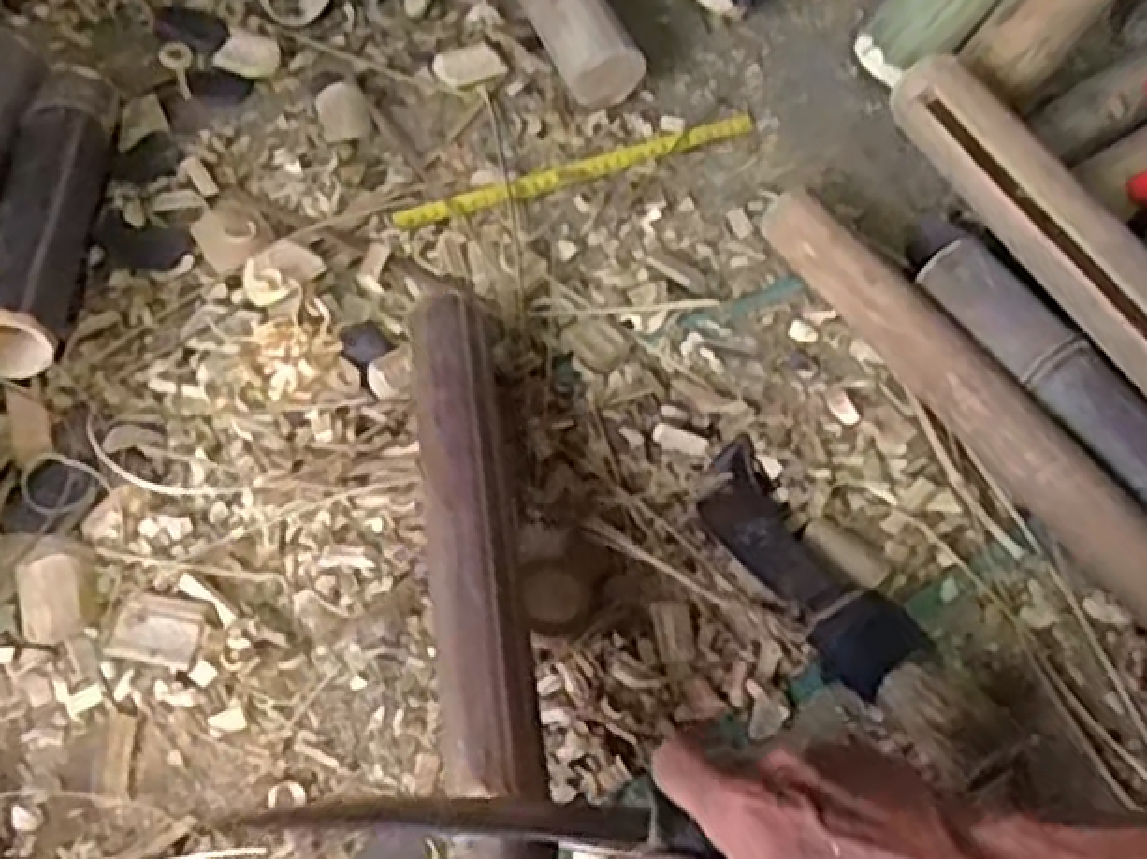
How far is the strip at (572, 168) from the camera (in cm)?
86.7
